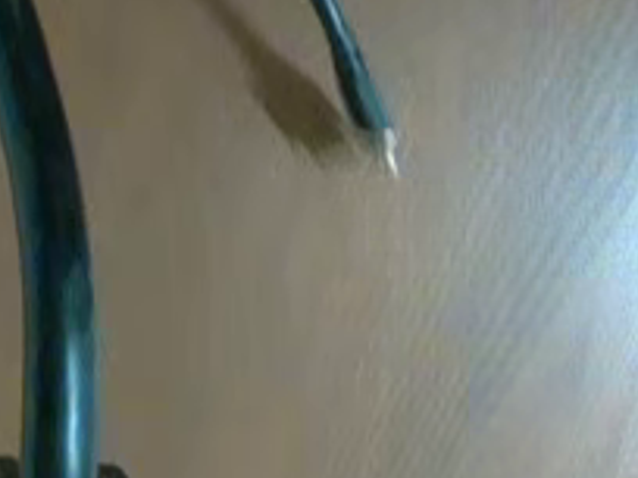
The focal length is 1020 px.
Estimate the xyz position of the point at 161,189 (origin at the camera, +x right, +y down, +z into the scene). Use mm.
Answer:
(-45, -14, 288)

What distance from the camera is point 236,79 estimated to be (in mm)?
292

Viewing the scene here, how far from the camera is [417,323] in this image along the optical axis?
0.988ft

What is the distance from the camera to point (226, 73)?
0.292 m

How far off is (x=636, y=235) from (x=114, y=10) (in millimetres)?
159

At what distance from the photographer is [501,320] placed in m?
0.305

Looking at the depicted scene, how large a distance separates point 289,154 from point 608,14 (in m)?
0.099

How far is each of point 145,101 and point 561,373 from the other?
137 millimetres

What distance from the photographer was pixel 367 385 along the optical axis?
298 millimetres

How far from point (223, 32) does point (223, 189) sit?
0.045m

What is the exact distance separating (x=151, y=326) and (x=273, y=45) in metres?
0.088

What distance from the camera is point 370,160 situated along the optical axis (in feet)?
0.981

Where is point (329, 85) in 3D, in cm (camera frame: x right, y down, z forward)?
(0.2, -4.4, 29.7)

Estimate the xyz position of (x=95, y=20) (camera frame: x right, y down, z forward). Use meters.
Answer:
(-0.064, -0.063, 0.285)

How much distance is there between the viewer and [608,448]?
12.22 inches

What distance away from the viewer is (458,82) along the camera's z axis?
0.304m

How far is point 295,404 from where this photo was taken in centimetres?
29.5
